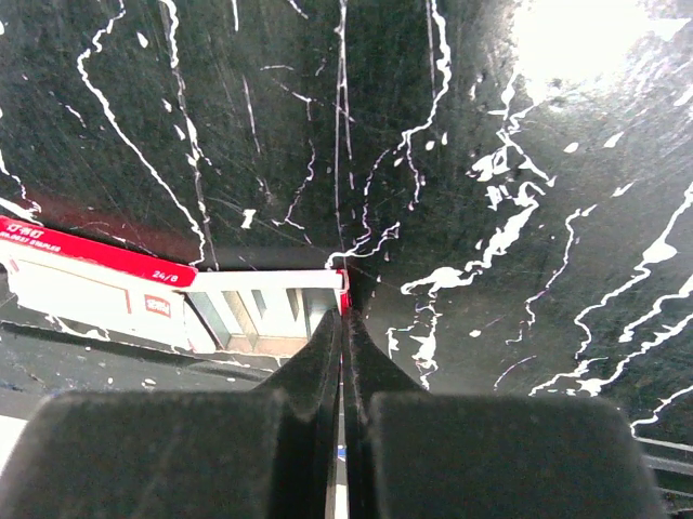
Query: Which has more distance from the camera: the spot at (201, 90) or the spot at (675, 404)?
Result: the spot at (675, 404)
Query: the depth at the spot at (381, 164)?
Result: 0.107 m
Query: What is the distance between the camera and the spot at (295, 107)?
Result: 0.100 m
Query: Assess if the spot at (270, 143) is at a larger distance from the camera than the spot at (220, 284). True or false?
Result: false
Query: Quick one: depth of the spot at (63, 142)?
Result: 0.118 m
